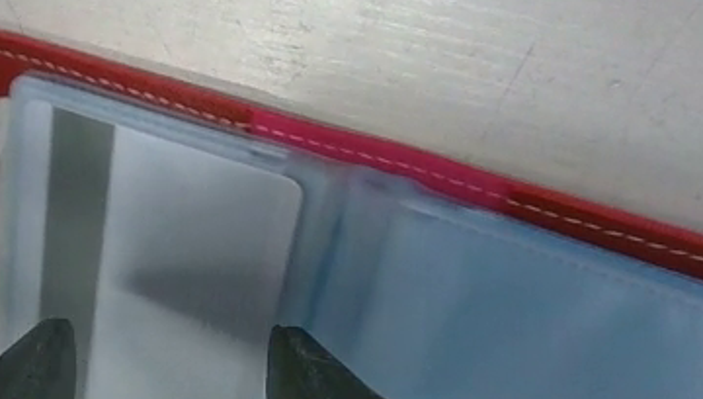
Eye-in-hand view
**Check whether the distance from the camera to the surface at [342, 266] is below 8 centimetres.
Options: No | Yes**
No

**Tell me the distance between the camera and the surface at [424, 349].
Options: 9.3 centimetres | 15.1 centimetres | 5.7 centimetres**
15.1 centimetres

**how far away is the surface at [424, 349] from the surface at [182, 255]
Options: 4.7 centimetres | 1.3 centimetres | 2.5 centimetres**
4.7 centimetres

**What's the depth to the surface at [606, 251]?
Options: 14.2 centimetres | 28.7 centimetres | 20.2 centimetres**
14.2 centimetres

